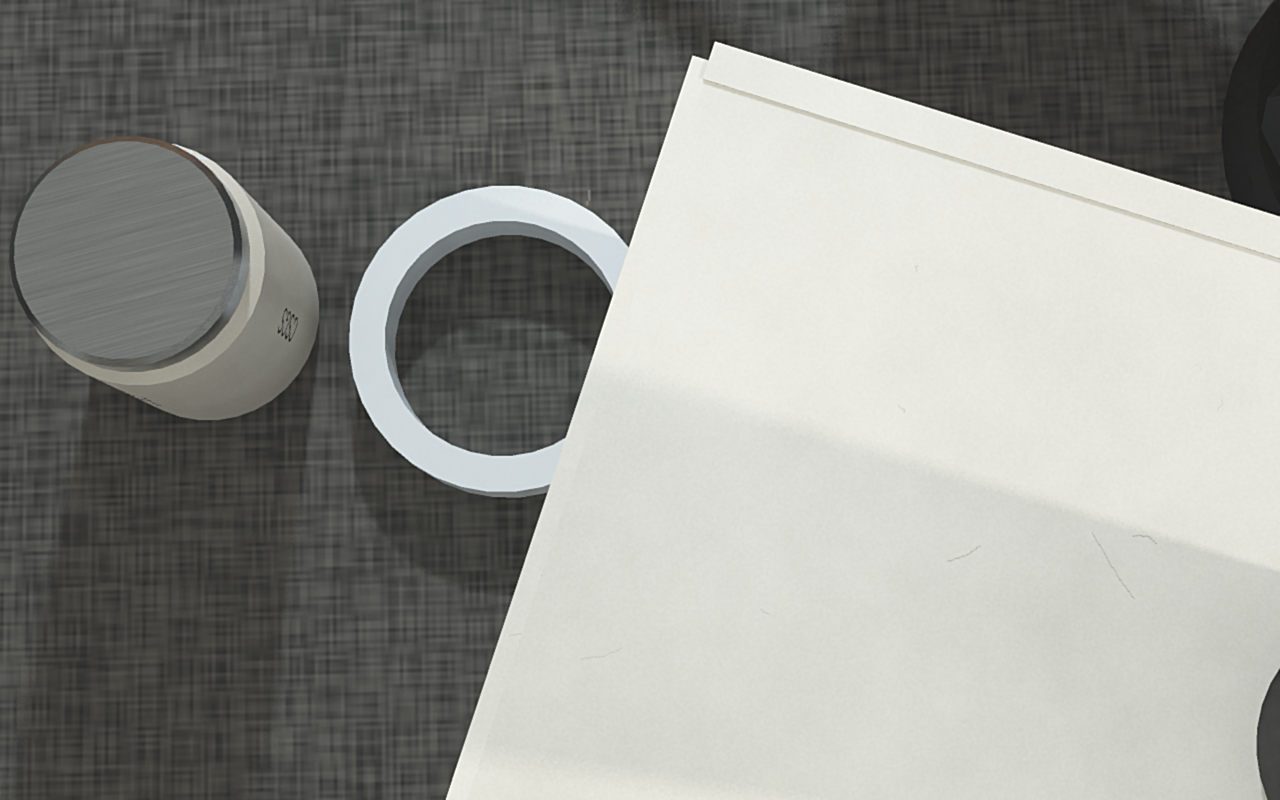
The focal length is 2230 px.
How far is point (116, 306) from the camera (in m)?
0.622
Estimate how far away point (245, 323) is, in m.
0.640
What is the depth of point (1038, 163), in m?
0.454
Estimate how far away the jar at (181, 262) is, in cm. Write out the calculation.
Actual span ~ 6.9 cm
Opposite edges: (77, 367), (249, 195)
Apparent span = sqrt((249 - 77)**2 + (367 - 195)**2) = 243 px
Depth = focal length * actual span / apparent span = 2230 * 6.9 / 243 = 63.3 cm
